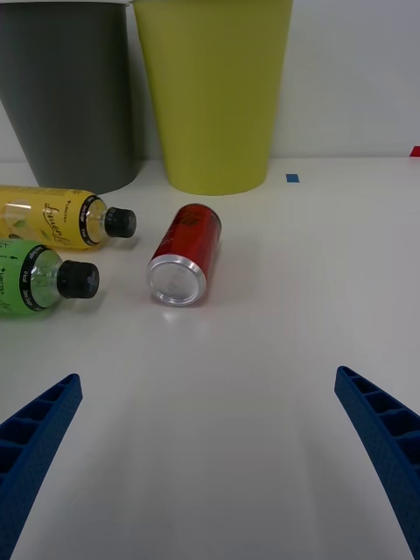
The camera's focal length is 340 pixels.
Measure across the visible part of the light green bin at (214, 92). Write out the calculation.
Real span ≈ 16.9 cm
Edges: (151, 98), (278, 98)
Span in the image = 278 - 151 = 127 px
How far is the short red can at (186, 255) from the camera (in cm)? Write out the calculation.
Real span ≈ 5.1 cm
Edges: (158, 248), (214, 262)
Span in the image = √((214 - 158)² + (262 - 248)²) = 58 px
Depth = focal length × real span / span in the image = 340 × 5.1 / 58 = 29.9 cm
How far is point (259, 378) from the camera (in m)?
0.24
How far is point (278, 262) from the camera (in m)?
0.35
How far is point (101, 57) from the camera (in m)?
0.42
